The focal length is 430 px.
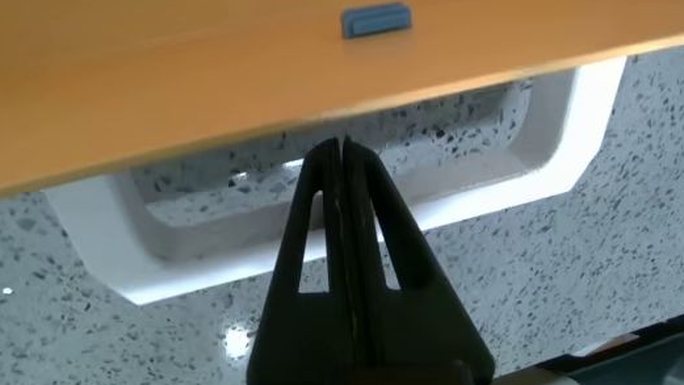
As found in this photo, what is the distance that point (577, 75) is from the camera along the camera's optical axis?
0.112 m

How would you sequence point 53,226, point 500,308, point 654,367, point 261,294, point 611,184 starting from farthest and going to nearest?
point 654,367, point 500,308, point 611,184, point 261,294, point 53,226

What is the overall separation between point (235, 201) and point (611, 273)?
0.678 feet

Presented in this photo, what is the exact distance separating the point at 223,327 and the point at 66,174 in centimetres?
12.6

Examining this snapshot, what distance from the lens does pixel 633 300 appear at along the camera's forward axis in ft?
0.854

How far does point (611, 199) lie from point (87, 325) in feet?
0.755

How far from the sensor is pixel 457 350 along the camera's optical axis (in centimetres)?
6.8

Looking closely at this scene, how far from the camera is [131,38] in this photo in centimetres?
10.8

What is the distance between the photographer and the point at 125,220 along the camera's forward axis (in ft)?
0.334

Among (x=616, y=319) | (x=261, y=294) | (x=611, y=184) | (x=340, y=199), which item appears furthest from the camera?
(x=616, y=319)

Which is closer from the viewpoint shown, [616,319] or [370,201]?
[370,201]

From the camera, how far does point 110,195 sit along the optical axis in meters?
0.098

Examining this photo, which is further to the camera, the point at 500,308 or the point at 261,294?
the point at 500,308

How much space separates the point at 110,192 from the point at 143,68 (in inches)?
1.21

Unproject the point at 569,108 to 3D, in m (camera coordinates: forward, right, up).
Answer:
(0.119, 0.061, 0.023)

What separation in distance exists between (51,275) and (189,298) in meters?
0.048

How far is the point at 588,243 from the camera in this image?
0.720 feet

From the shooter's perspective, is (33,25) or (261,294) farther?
(261,294)

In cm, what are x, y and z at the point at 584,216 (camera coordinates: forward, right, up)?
(20.7, 11.2, -1.1)

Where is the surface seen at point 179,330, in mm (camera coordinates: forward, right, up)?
(166, -65, -55)

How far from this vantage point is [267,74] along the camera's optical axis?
8.4cm

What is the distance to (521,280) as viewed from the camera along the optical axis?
0.218 metres

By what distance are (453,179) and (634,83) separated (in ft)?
0.337
